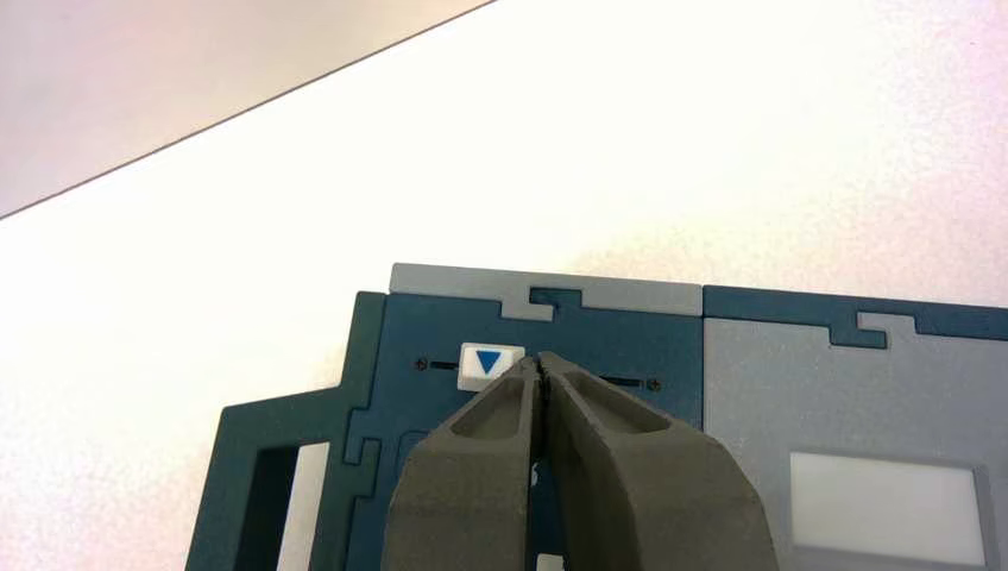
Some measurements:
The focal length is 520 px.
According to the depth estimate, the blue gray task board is 145 millimeters from the camera.
